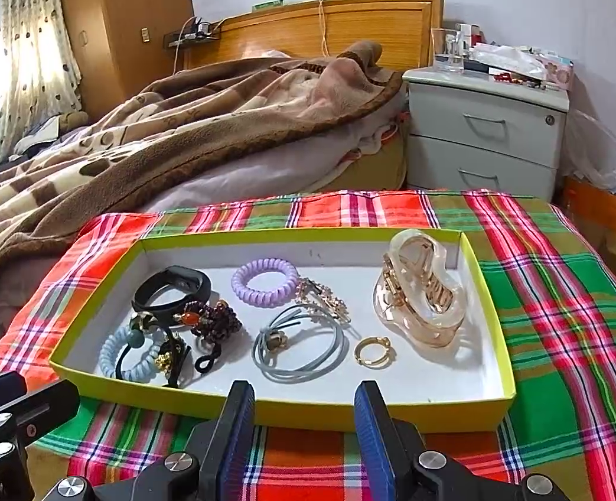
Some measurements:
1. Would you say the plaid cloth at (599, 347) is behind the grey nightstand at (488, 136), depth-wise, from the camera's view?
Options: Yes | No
No
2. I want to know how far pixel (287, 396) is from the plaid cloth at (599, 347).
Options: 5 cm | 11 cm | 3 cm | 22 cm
22 cm
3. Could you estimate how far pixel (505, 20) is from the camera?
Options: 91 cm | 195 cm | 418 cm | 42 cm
91 cm
